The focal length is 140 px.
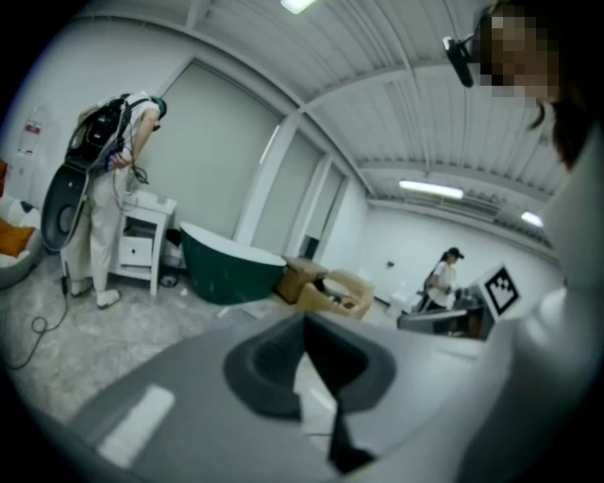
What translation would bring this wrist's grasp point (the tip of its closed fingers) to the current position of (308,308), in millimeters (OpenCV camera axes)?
(40, 636, 1297)

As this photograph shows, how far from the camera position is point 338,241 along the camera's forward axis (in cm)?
326.9

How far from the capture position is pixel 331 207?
309.0cm

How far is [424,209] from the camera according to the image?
264.1cm

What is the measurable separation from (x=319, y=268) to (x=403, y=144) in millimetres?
2423

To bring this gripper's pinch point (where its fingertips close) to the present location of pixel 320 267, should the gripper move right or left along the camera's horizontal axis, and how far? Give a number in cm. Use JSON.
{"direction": "right", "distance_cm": 26.1}

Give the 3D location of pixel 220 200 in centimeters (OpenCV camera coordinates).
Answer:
(-103.7, -53.4, 158.9)

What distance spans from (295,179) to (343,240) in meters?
1.852

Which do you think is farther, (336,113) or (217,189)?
(336,113)

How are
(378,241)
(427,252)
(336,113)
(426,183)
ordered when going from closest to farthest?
(336,113), (426,183), (427,252), (378,241)

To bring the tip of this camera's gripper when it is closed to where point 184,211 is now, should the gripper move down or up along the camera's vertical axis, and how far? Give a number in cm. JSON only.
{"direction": "up", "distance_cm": 41.5}

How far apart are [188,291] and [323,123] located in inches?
112.83

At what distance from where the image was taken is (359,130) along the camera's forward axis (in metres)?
1.891

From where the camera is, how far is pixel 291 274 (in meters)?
1.800

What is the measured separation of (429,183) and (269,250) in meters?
3.076

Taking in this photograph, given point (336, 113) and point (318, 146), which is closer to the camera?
point (336, 113)

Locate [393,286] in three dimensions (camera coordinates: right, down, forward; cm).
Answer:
(220.9, 106.8, 309.9)

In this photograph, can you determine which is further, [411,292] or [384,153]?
[411,292]

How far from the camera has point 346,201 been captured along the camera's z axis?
3.060 metres

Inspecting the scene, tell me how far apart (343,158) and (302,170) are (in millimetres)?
978

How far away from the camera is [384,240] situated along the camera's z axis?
3.492 meters

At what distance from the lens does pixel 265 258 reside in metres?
1.880

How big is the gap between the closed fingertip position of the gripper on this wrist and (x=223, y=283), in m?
1.303

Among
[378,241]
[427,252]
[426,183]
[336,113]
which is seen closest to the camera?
[336,113]

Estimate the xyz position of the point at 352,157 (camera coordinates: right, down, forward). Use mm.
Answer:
(984, -1738, 2525)

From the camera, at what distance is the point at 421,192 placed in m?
2.662

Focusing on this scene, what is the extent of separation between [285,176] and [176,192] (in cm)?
150.6
